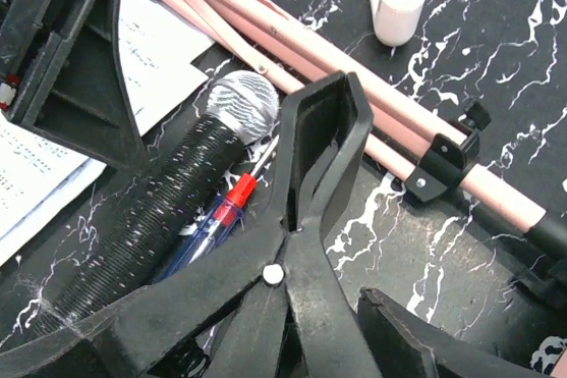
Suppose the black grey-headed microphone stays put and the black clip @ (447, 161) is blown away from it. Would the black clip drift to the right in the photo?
yes
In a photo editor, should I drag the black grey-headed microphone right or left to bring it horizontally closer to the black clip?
right
